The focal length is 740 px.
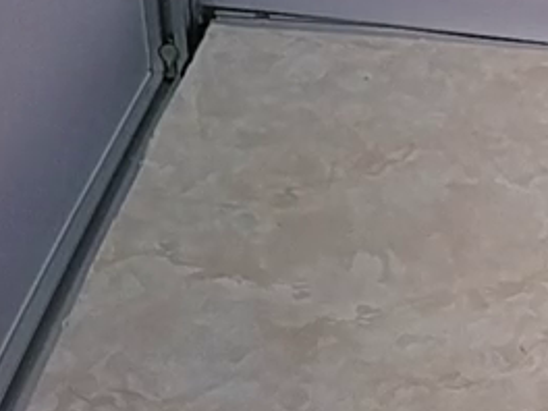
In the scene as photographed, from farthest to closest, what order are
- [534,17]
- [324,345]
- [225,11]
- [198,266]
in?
[225,11], [534,17], [198,266], [324,345]

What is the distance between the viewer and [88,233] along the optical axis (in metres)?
0.350

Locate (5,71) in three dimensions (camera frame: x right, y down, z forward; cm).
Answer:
(-12.0, -5.8, 30.8)

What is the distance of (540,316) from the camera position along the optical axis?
0.284 m

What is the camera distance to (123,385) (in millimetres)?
266

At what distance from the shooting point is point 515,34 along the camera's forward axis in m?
0.481

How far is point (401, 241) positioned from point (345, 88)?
0.121 m

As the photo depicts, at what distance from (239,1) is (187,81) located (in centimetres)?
11.6

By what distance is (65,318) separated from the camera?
29.6cm

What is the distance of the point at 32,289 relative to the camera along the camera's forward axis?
350 mm

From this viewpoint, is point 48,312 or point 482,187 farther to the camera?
point 482,187

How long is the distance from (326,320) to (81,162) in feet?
0.607

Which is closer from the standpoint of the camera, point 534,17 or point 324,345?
point 324,345

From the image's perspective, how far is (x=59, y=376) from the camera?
26.8cm

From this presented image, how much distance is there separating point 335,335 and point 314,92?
0.167 m

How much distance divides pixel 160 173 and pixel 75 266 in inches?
2.51

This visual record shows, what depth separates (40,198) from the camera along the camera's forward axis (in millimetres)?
354

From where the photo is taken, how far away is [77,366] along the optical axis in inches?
10.75

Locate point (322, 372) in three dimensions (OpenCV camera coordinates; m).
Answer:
(0.018, 0.063, 0.270)

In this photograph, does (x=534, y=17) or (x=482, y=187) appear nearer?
(x=482, y=187)

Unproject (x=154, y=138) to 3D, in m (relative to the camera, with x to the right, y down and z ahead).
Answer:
(-0.062, -0.035, 0.376)

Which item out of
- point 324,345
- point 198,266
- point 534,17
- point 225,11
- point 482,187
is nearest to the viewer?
point 324,345

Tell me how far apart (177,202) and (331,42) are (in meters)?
0.164
